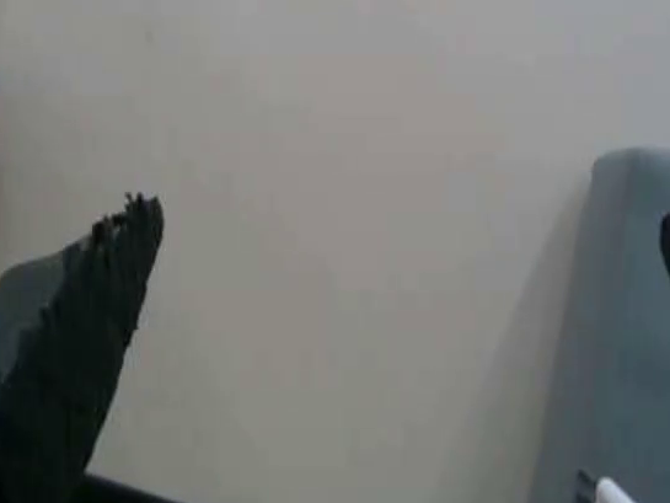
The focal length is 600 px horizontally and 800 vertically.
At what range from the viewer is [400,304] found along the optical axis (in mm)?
904

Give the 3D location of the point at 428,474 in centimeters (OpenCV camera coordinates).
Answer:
(14.2, 25.2, 91.3)

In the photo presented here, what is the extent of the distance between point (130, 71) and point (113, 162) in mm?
104

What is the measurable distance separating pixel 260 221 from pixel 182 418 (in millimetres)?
248

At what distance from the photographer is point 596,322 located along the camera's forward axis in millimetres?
764

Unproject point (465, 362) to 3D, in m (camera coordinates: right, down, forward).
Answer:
(0.198, 0.125, 0.906)

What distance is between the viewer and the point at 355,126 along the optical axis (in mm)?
897

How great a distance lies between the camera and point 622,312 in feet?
2.40

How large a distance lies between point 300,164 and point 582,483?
0.50 metres

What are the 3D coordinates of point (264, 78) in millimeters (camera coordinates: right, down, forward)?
(-104, -195, 896)

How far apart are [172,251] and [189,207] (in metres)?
0.06

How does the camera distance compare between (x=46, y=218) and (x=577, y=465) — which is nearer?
(x=577, y=465)

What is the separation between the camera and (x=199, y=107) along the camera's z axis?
0.90m

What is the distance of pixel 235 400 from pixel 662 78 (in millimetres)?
741

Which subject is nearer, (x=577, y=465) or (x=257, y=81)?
(x=577, y=465)

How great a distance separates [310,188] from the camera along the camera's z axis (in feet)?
2.95

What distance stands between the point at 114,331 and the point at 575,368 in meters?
0.80

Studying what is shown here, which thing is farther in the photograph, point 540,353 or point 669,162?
point 540,353

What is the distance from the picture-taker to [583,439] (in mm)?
744

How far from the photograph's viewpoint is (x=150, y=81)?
2.941 ft

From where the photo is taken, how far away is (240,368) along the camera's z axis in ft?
2.98
